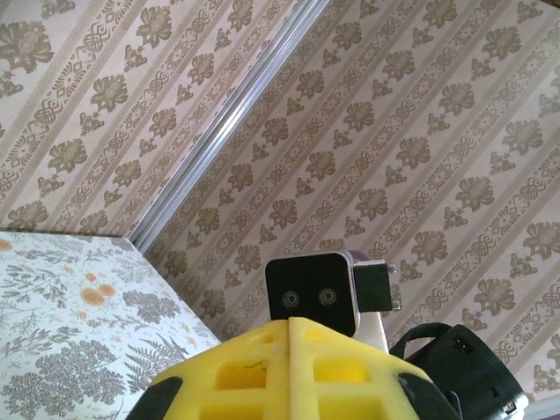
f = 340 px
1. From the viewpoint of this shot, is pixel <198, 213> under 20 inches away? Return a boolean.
False
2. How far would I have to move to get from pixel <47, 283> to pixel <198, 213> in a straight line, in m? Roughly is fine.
0.37 metres
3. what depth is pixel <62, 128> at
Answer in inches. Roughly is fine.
22 inches
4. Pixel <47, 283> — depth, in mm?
544 millimetres
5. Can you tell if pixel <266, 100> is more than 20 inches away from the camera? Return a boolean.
True
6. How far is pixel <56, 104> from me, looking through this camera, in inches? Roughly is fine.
21 inches
